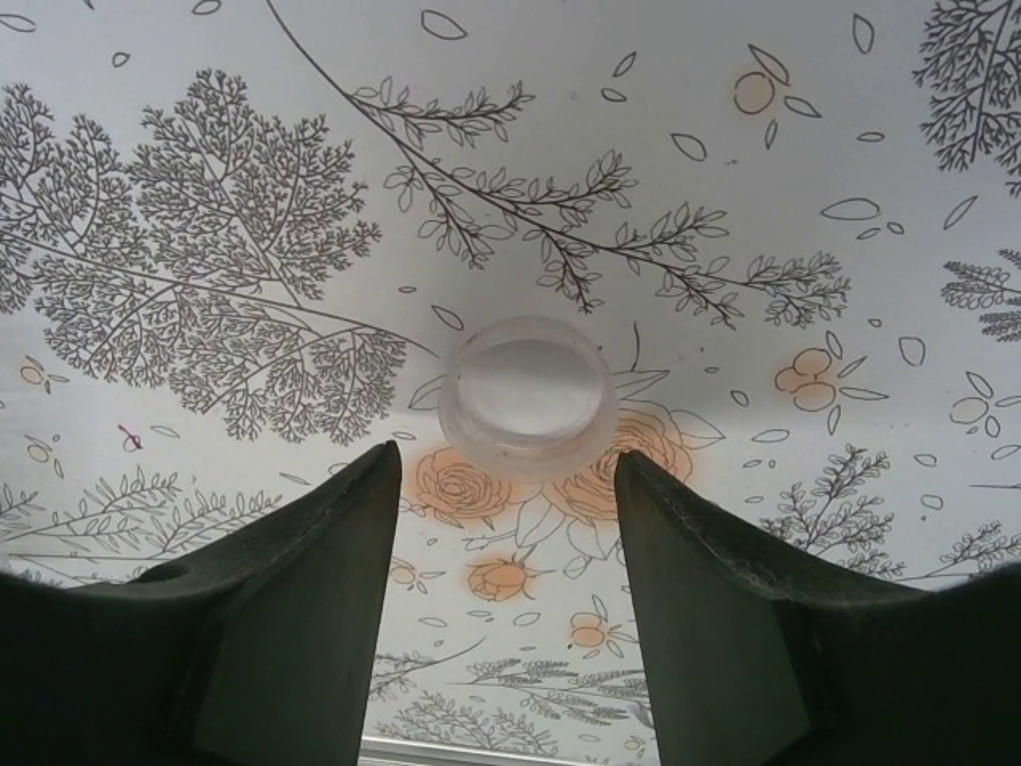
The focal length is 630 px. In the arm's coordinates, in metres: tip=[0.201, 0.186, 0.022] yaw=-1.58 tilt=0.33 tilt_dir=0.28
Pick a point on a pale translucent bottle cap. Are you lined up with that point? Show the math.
Pale translucent bottle cap: at (530, 398)
Going straight down, the gripper lands at: (512, 427)
Error right in the image ≈ 0.004 m
Error up in the image ≈ 0.010 m
Image right, in the arm's axes = (cos(yaw), sin(yaw)) = (cos(-1.58), sin(-1.58)) = (-0.009, -1.000)
Image up, in the arm's axes = (-sin(yaw), cos(yaw)) = (1.000, -0.009)
Move = error right × image right + error up × image up = 0.004 × (-0.009, -1.000) + 0.010 × (1.000, -0.009) = (0.010, -0.004) m
New position = tip + move = (0.201, 0.186) + (0.010, -0.004) = (0.211, 0.182) m
Length of the move = √(0.010² + (-0.004)²) = 0.011 m
Lined up (within 0.02 m)? 0.011 < 0.02, so yes
